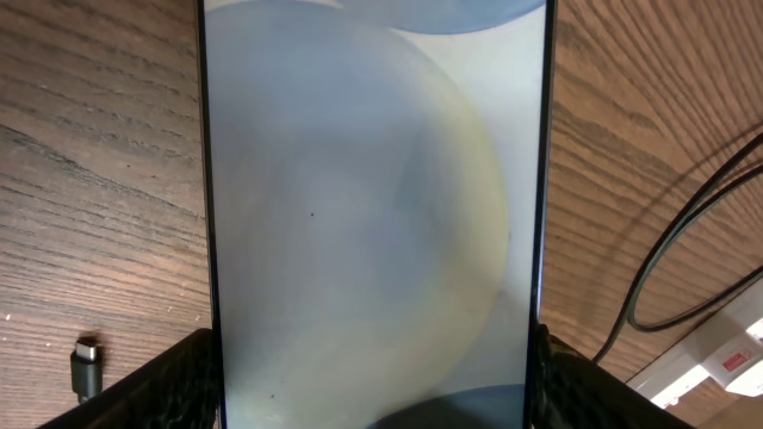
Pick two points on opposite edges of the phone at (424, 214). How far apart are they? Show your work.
Actual span ~ 7.4 cm
Opposite edges: (206, 214), (544, 214)
Span in the image = 544 - 206 = 338 px
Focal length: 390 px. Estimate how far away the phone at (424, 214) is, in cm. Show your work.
Distance = focal length * actual span / span in the image = 390 * 7.4 / 338 = 8.5 cm
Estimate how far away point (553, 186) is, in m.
0.20
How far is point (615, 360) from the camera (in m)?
0.36
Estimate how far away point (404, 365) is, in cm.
8.9
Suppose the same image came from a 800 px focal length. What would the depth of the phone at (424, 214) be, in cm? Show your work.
Distance = focal length * actual span / span in the image = 800 * 7.4 / 338 = 17.5 cm
